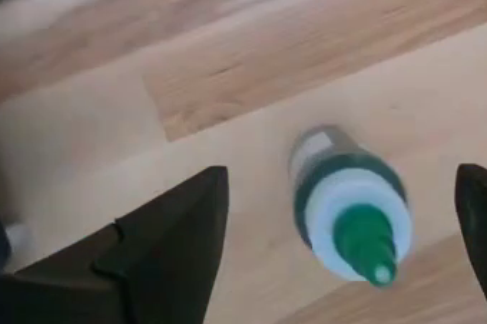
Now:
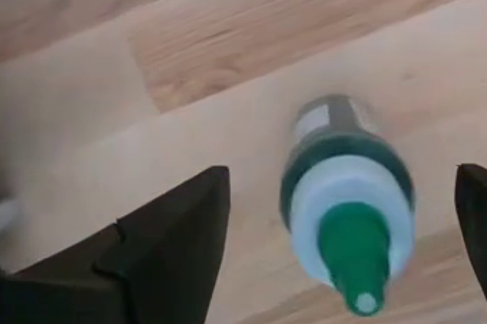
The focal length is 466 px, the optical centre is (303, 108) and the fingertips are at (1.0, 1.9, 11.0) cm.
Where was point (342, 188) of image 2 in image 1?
[350, 192]
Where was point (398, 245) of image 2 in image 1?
[402, 239]
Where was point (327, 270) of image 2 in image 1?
[346, 257]
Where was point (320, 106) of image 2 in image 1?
[317, 133]
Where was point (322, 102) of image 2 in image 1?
[320, 130]
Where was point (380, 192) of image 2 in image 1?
[384, 196]
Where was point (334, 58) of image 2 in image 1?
[329, 91]
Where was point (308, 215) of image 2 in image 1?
[325, 216]
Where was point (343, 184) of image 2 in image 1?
[351, 189]
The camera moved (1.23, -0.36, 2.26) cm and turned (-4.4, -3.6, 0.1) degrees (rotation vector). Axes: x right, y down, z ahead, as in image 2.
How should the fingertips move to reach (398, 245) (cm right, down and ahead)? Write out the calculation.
Match in image 1: (402, 239)
Lens distortion: small
Corrected for the turn = (402, 239) rotated by (4.4, 3.6, -0.1) degrees = (431, 203)
Parallax in y = 203 − 245 = -42 px
Pixels from centre = 203 − 108 = 95 px
Depth = (focal length × move down − pixels from centre × move ahead) ÷ parallax = (466 × (-0.36) − 95 × 2.26) ÷ (-42) = (-167.76 − 214.7) ÷ (-42) = -382.46 ÷ (-42) = 9.1 cm
Right of the camera = (x − centre x) × depth ÷ focal length = (398 − 303) × 9.1 ÷ 466 = 1.9 cm
Down from the camera = (y − centre y) × depth ÷ focal length = (245 − 108) × 9.1 ÷ 466 = 2.7 cm
From the fingertips = (right, down, depth) − fingertips = (1.9, 2.7, 9.1) − (1.0, 1.9, 11.0) = (0.9, 0.8, -1.9) cm
Between the fingers? yes
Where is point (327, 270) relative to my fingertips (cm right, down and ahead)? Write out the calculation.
Match in image 1: (346, 257)
Lens distortion: small
Corrected for the turn = (346, 257) rotated by (4.4, 3.6, -0.1) degrees = (375, 219)
Parallax in y = 219 − 270 = -51 px
Pixels from centre = 219 − 108 = 111 px
Depth = (focal length × move down − pixels from centre × move ahead) ÷ parallax = (466 × (-0.36) − 111 × 2.26) ÷ (-51) = (-167.76 − 250.86) ÷ (-51) = -418.62 ÷ (-51) = 8.2 cm
Right of the camera = (x − centre x) × depth ÷ focal length = (327 − 303) × 8.2 ÷ 466 = 0.4 cm
Down from the camera = (y − centre y) × depth ÷ focal length = (270 − 108) × 8.2 ÷ 466 = 2.9 cm
From the fingertips = (right, down, depth) − fingertips = (0.4, 2.9, 8.2) − (1.0, 1.9, 11.0) = (-0.6, 1.0, -2.8) cm
Between the fingers? maybe
